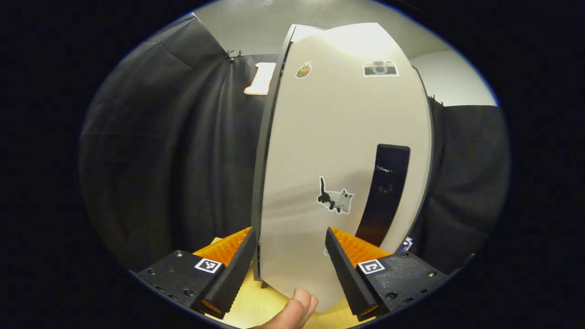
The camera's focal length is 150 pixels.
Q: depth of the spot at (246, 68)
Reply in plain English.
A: The spot at (246, 68) is at a depth of 59.8 cm.
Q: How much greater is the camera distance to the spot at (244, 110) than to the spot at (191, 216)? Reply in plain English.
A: Subtracting the depth of the spot at (191, 216) from that of the spot at (244, 110) gives 11.8 cm.
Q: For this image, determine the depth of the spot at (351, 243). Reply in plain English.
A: Measured from the camera, the spot at (351, 243) is 9.8 cm away.
